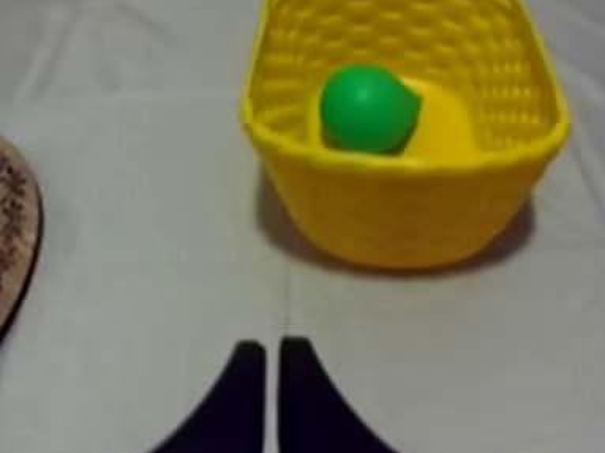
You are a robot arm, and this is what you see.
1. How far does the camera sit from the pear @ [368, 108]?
40.2 cm
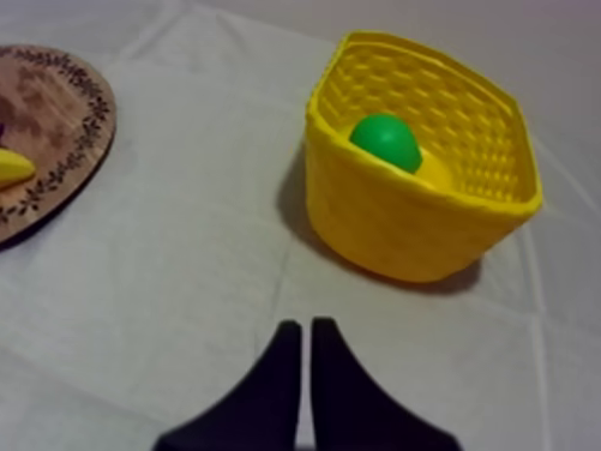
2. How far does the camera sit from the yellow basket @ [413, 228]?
29.5 cm
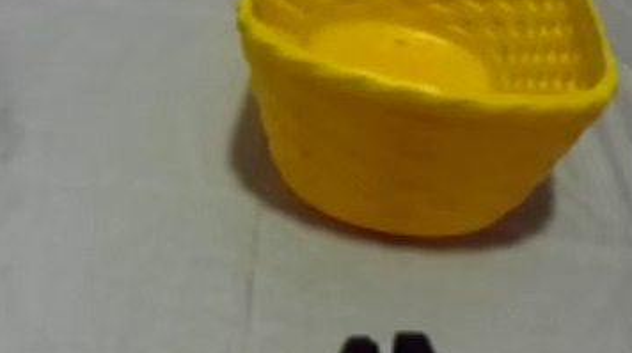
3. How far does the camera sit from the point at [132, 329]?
29.3 cm
